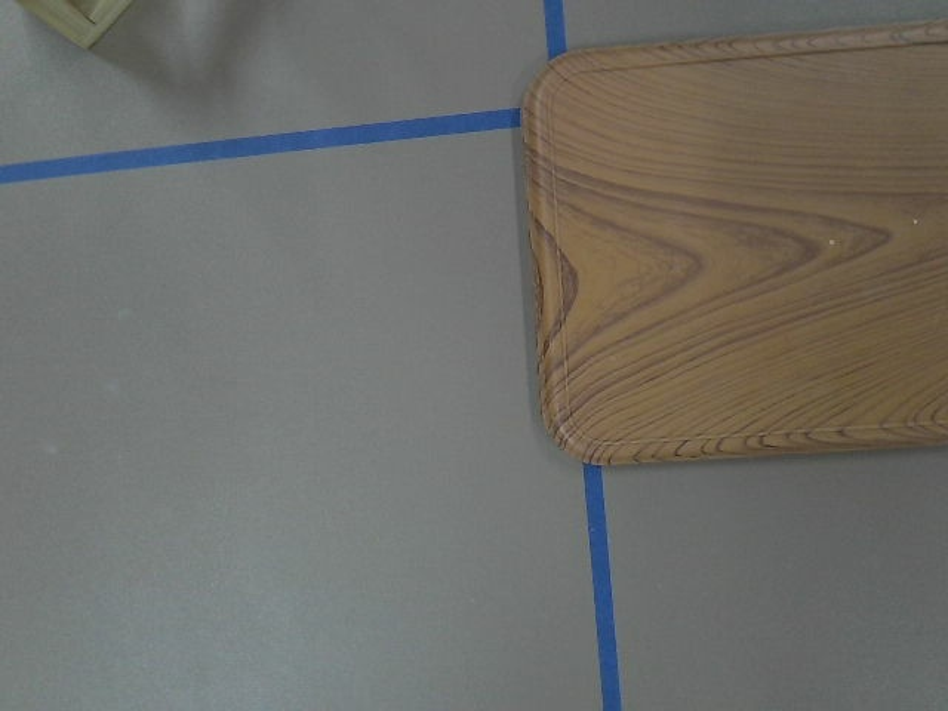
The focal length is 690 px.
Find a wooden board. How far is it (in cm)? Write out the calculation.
Position in the image: (738, 196)
Edge pixels: (733, 39), (759, 454)
Span in pixels = sqrt((759 - 733)^2 + (454 - 39)^2) = 416 px
Real span: about 21.5 cm
Distance from the camera = focal length * real span / span in pixels = 690 * 21.5 / 416 = 35.7 cm
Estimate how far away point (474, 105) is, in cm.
37.3
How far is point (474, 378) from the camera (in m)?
0.38
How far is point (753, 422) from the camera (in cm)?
36.2
